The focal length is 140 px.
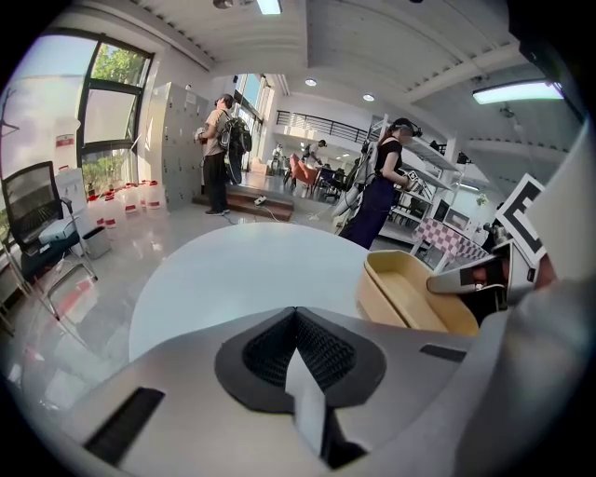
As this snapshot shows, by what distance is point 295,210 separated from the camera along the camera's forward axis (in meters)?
2.796

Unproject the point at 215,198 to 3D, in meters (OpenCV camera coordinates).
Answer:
(-1.185, -0.636, 1.868)

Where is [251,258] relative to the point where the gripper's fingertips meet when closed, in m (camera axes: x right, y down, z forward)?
(-0.092, -0.021, 0.152)

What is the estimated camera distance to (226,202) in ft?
6.830

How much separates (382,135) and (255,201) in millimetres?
2263

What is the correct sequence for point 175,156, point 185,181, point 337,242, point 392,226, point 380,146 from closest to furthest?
point 337,242 → point 380,146 → point 175,156 → point 185,181 → point 392,226

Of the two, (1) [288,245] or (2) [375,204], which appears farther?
(2) [375,204]

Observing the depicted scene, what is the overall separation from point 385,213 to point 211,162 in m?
2.124

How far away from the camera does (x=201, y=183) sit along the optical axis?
2261mm

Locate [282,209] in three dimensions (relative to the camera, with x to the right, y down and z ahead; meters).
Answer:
(-0.223, -0.564, 2.382)

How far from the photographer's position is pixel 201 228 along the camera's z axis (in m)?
1.527

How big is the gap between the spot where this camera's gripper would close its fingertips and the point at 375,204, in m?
1.271

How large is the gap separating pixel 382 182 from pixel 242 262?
1.282 metres

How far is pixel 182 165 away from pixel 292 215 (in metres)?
2.045

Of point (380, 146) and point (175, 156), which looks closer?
point (380, 146)

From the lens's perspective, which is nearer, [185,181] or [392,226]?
[185,181]

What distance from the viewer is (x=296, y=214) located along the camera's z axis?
2601 millimetres

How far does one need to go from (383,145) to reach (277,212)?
1.694 meters

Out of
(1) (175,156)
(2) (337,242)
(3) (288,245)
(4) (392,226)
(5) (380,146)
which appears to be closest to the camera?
(3) (288,245)

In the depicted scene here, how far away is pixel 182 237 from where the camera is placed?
1.304 meters

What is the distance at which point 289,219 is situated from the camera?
2.311 metres

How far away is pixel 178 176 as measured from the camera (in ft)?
5.440

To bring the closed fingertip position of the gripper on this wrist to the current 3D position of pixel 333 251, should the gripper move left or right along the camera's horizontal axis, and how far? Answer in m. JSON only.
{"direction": "right", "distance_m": 0.088}

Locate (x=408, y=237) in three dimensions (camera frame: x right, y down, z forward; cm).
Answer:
(229.6, -9.2, 239.8)

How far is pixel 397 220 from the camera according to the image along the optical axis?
309.4 cm

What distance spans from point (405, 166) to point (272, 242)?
9.115ft
